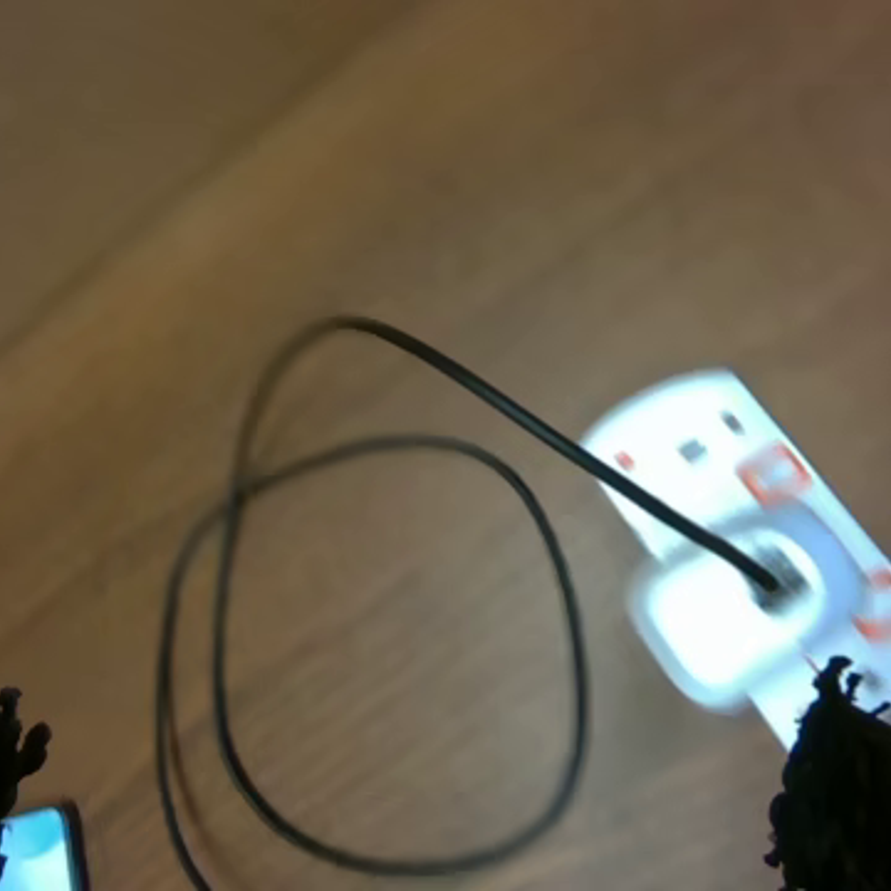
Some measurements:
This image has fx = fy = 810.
In the eye-in-hand camera, the up/down gap between the gripper's aim and the phone near x=45, y=840 is 27.5 cm down.
In the photo, the phone near x=45, y=840 is found to the left of the gripper.
The along-axis distance from the fingertips to the phone near x=45, y=840 works out to 20.6 cm.
